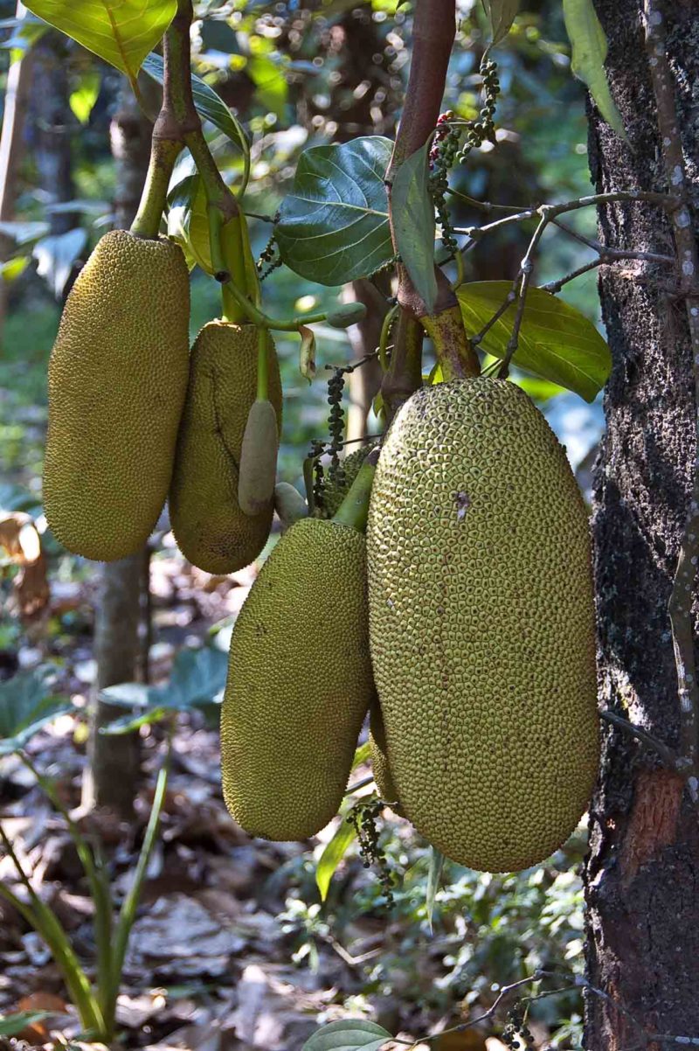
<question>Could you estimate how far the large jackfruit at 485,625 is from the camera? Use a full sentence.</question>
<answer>Measured from the camera, the large jackfruit at 485,625 is 150 cm away.</answer>
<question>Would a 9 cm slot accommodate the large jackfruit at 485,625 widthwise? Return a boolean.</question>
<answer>False</answer>
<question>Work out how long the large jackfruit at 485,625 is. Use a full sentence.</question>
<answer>The longest side of the large jackfruit at 485,625 is approximately 44 cm.</answer>
